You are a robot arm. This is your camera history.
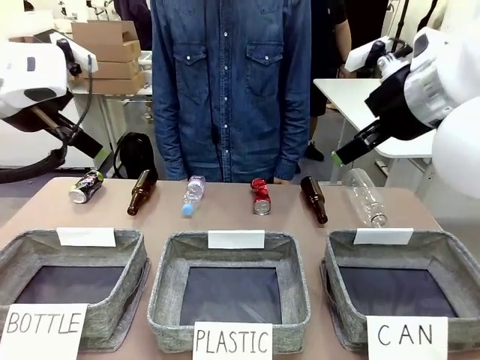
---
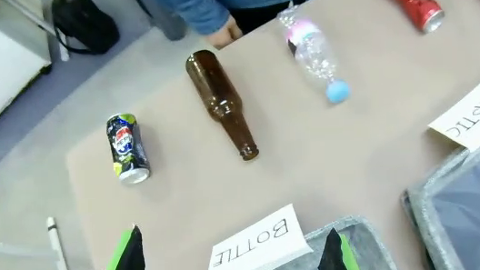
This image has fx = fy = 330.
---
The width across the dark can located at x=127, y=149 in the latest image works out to 2.0 in.
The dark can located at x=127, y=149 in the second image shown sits 20.5 in from the camera.
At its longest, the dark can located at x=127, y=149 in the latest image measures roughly 4.8 in.
